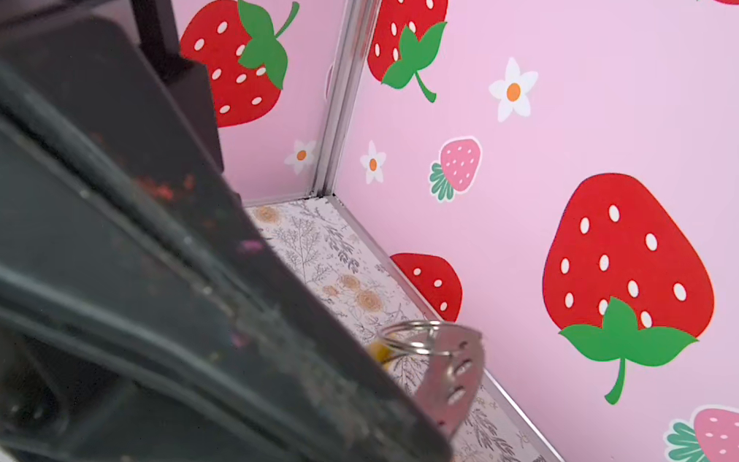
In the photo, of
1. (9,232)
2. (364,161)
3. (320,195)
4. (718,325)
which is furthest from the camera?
(320,195)

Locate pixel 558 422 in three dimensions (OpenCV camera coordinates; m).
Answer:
(0.228, 0.218, 0.584)

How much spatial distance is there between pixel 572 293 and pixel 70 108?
57.1 centimetres

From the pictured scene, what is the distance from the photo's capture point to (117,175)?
6.2 cm

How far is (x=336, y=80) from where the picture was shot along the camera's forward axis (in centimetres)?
81.2

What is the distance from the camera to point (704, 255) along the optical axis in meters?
0.461

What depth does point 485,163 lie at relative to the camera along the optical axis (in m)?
0.640

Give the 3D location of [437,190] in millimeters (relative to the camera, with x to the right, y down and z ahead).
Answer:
(94, -49, 707)

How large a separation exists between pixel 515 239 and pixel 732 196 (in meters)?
0.220

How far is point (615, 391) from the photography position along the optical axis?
0.528 meters

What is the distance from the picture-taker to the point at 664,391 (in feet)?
1.609

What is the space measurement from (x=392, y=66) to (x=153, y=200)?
729 millimetres

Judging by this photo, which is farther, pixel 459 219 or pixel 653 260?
pixel 459 219

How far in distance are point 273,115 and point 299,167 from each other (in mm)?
111

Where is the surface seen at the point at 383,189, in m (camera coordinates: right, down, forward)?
(0.021, -0.058, 0.796)

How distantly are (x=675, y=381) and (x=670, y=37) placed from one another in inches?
11.74

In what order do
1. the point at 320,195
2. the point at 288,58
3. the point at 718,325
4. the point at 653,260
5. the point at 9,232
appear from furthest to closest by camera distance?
the point at 320,195, the point at 288,58, the point at 653,260, the point at 718,325, the point at 9,232

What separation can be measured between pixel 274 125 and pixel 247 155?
0.062 metres

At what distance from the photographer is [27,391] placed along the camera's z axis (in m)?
0.077

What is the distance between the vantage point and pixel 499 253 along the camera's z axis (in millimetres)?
636

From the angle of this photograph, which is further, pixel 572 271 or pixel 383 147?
pixel 383 147

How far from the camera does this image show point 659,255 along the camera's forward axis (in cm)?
48.9
